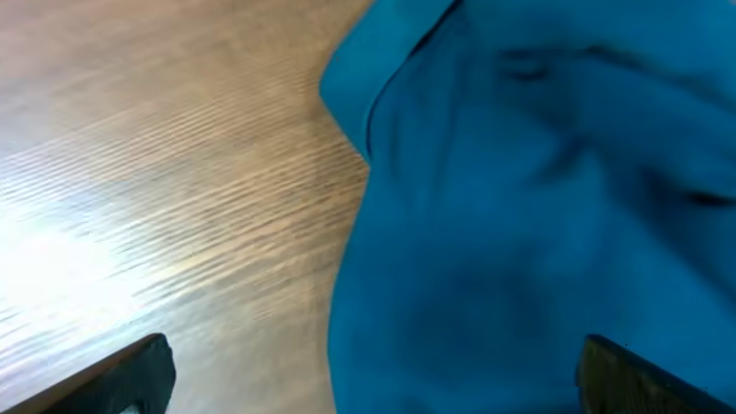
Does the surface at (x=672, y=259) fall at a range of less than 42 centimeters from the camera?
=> yes
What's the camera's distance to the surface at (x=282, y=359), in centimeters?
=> 19.1 centimeters
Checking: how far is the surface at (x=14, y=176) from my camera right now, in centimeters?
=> 18.0 centimeters
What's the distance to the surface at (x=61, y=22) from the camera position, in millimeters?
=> 182 millimeters
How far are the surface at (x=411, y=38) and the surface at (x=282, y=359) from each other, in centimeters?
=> 16.0 centimeters
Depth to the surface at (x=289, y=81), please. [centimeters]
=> 19.2 centimeters
